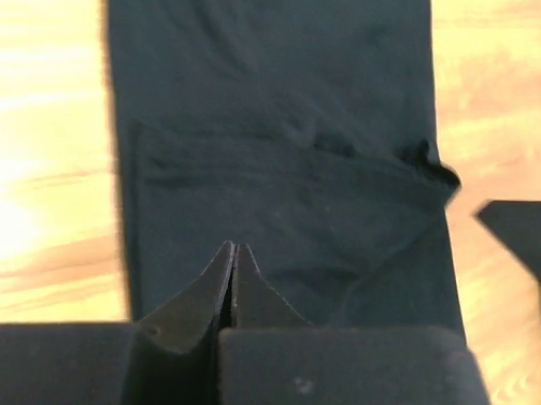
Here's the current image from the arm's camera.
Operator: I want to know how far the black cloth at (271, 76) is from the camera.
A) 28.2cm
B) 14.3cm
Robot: A
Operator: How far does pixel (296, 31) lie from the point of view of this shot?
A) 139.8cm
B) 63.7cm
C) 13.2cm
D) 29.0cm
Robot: D
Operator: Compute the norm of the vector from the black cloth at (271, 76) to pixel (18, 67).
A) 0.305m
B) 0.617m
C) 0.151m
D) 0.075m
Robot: C
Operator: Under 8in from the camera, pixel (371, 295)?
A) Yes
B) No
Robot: B
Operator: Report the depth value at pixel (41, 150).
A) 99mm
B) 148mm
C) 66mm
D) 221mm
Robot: D
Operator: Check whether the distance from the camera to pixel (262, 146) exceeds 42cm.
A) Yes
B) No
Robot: B
